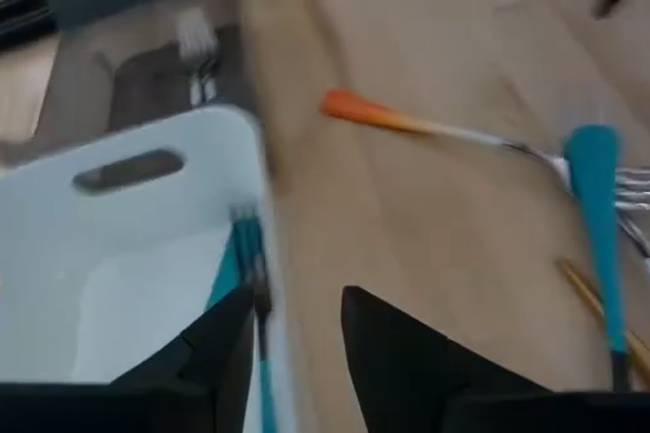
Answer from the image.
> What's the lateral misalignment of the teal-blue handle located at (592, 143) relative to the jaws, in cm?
right by 14.8
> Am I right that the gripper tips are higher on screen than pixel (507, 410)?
yes
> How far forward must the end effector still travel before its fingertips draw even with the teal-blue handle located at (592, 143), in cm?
10.9
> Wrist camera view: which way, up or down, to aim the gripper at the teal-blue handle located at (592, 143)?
up
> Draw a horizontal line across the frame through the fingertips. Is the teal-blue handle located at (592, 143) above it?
yes
